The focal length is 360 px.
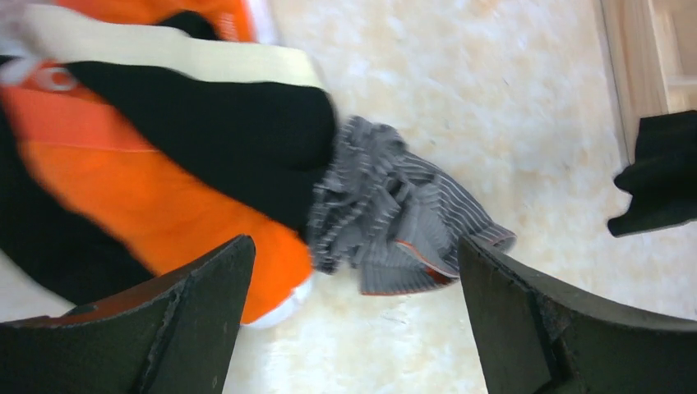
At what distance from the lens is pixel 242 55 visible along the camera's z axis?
0.279 metres

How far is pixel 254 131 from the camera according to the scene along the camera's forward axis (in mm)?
248

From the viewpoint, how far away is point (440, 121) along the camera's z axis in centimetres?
36.3

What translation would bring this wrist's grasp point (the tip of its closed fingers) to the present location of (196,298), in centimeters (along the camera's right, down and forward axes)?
(-4.3, 0.8, -5.3)

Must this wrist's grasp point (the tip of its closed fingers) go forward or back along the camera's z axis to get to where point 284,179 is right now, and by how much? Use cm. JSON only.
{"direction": "forward", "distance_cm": 10.2}

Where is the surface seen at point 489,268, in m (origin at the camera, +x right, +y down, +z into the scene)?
(0.043, 0.023, 0.113)

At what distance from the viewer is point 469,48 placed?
37.9 cm

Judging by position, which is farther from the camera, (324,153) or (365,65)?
(365,65)

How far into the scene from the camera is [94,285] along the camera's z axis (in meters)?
0.251

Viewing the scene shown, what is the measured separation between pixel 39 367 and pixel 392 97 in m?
0.334

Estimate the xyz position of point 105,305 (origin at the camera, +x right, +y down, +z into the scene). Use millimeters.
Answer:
(-53, 23, 75)

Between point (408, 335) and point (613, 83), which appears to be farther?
point (613, 83)

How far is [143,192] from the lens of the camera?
233 mm

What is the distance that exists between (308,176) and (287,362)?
0.542 feet

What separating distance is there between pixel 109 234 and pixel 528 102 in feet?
1.372

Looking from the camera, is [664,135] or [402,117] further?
[402,117]

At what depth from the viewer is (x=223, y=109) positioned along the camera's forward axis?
24.7 centimetres

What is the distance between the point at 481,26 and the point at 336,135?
23.6 centimetres

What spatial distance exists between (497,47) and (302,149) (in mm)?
273

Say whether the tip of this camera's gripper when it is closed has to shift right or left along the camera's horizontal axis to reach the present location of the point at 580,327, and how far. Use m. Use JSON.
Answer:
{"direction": "right", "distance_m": 0.043}

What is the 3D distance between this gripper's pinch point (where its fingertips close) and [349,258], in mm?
135

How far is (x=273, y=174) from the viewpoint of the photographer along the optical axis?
0.808 ft

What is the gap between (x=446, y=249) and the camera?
30.4 cm

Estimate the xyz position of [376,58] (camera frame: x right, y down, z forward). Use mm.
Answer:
(21, -137, 351)

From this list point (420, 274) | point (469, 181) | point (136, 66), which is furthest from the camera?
point (469, 181)

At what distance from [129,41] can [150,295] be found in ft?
0.768

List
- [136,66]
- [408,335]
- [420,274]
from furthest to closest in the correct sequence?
1. [408,335]
2. [420,274]
3. [136,66]
